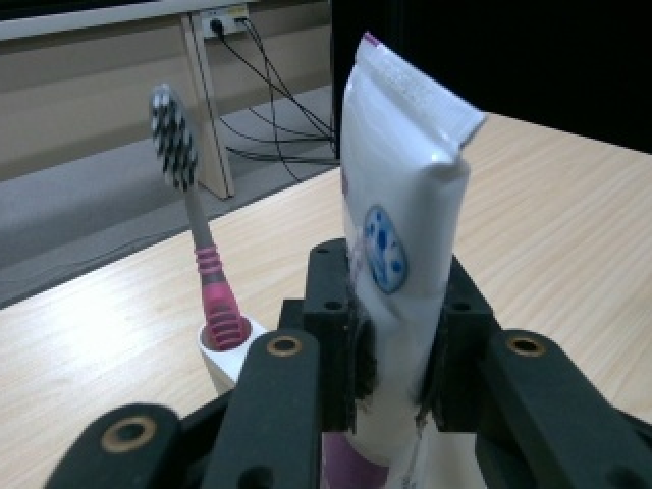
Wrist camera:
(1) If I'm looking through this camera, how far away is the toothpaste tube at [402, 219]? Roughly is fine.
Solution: 3 inches.
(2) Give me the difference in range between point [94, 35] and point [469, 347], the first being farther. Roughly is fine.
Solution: 47 inches.
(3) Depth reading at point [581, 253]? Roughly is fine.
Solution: 13 inches.
